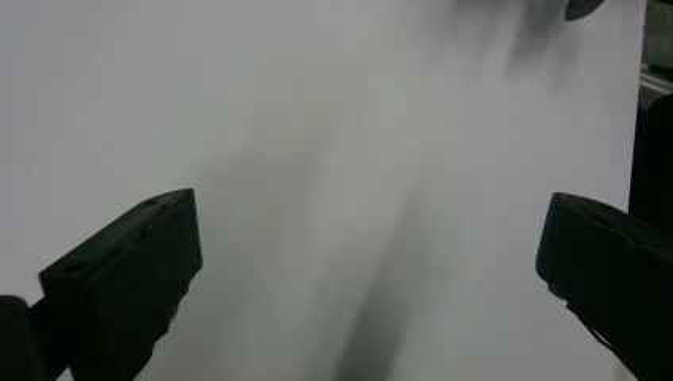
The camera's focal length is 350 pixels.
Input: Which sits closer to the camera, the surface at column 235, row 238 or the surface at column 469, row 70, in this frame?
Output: The surface at column 235, row 238.
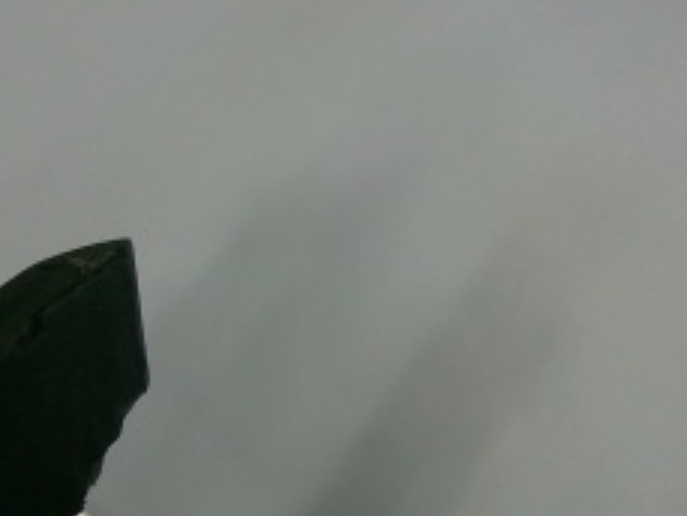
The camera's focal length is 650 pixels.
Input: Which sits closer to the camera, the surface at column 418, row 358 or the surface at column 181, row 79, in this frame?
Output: The surface at column 418, row 358.
